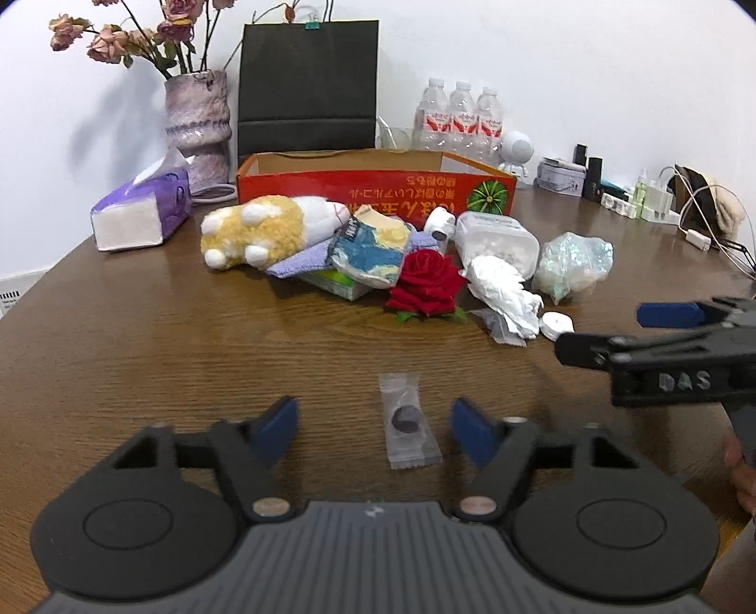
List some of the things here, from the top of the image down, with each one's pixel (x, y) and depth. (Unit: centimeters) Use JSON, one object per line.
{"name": "black paper bag", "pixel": [301, 88], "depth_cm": 52.1}
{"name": "clear plastic water bottle", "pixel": [490, 110], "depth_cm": 64.6}
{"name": "clear plastic water bottle", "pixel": [464, 117], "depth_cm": 64.0}
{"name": "clear plastic water bottle", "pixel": [432, 120], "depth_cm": 63.5}
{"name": "red cardboard box", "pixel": [408, 185], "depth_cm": 36.4}
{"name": "purple tissue pack", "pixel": [145, 214], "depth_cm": 32.7}
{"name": "yellow plush toy", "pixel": [261, 232], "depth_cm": 25.6}
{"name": "clear plastic container", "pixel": [476, 234], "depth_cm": 26.9}
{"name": "crumpled clear plastic bag", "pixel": [571, 263], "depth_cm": 24.4}
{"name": "crumpled white tissue", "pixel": [493, 281], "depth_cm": 22.5}
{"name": "red rose", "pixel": [428, 283], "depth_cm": 23.0}
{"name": "crumpled clear plastic bag", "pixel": [496, 323], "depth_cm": 22.3}
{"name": "white bottle cap", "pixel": [552, 324], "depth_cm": 22.6}
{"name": "small clear plastic packet", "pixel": [410, 442], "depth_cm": 15.1}

